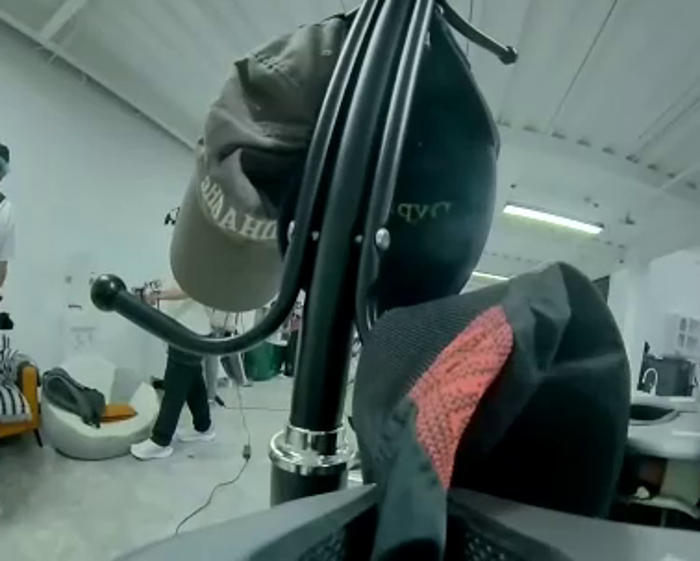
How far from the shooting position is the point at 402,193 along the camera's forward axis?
0.173 meters

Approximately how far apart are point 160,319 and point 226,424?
263.7cm

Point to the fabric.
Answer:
(534,378)

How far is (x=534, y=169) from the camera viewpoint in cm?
244.9

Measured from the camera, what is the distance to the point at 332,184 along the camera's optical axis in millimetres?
164

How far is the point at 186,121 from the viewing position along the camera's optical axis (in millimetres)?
2688

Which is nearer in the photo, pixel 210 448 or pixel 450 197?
pixel 450 197

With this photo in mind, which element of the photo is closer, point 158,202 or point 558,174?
point 558,174

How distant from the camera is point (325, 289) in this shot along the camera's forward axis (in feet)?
0.502

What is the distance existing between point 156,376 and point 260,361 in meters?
1.425

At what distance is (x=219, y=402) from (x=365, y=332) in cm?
314.3

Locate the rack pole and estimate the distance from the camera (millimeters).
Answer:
[321, 249], 158 millimeters

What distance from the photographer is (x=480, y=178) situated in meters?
0.171

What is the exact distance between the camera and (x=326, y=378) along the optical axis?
0.146m

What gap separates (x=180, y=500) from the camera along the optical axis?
1.131m

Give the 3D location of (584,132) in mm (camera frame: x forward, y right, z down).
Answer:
(1778, 1815, -1346)

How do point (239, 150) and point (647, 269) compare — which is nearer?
point (239, 150)

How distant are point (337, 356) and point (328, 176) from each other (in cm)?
10.3

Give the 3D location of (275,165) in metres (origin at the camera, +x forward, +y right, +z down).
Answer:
(0.193, -0.051, -0.079)
